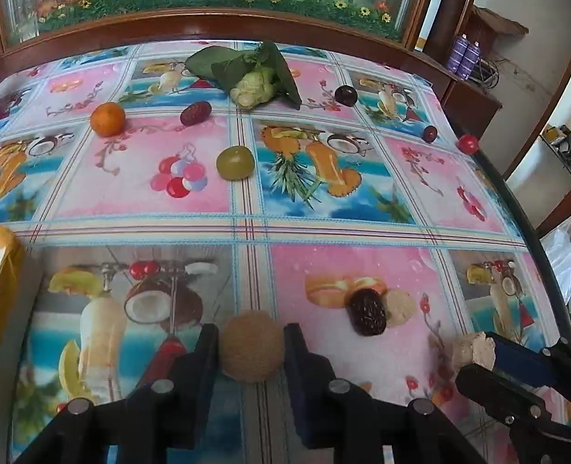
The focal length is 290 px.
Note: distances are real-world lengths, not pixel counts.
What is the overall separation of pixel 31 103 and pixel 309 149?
367 millimetres

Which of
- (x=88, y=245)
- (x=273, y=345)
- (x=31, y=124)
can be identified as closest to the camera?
(x=273, y=345)

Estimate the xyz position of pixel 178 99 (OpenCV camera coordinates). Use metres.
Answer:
(-0.107, -0.142, 0.260)

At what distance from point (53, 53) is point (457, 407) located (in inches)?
56.63

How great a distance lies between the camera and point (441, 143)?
33.5 cm

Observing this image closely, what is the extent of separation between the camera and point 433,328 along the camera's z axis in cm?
15.8

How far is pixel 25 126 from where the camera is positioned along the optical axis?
20.3 cm

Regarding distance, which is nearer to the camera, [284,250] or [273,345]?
[273,345]

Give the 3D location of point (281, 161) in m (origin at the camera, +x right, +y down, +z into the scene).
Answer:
(-0.003, -0.056, 0.221)

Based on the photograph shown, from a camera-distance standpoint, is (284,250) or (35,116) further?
(35,116)

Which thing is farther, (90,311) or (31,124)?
(31,124)

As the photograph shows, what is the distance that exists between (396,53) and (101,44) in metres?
1.213

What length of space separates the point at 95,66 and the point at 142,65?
7.8cm

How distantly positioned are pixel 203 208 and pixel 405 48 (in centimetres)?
130.6

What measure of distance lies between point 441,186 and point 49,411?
35.5 cm

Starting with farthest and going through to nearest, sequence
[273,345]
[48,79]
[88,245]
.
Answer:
[48,79], [88,245], [273,345]

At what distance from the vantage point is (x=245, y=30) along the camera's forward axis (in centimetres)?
88.1

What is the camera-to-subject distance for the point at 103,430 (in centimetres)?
5.2

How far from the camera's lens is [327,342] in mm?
139

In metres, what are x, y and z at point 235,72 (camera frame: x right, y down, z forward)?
(-0.044, -0.160, 0.247)

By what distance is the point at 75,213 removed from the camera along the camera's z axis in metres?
0.150

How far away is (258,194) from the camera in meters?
0.192

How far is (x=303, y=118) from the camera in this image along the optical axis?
27.6 centimetres
